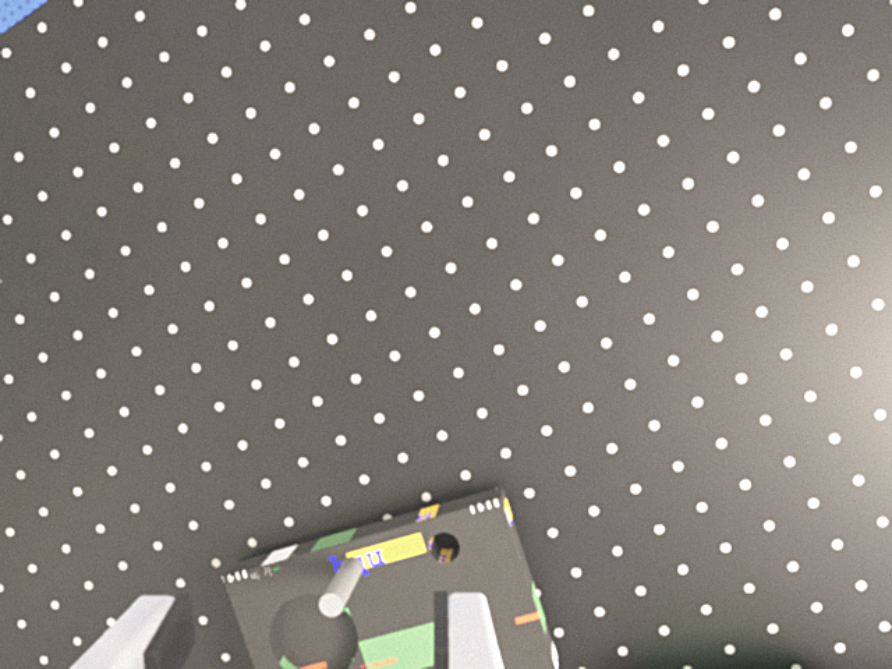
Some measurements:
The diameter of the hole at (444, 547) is 0.012 meters.
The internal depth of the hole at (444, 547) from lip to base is 0.013 meters.
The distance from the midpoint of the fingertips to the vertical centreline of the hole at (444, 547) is 0.049 meters.
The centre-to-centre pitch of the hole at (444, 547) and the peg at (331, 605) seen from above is 0.038 meters.
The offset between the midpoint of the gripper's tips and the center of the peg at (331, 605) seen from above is 0.065 meters.
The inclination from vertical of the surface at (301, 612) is 90 degrees.
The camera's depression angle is 82 degrees.
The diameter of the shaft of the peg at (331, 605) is 0.009 meters.
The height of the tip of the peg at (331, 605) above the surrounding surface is 0.033 meters.
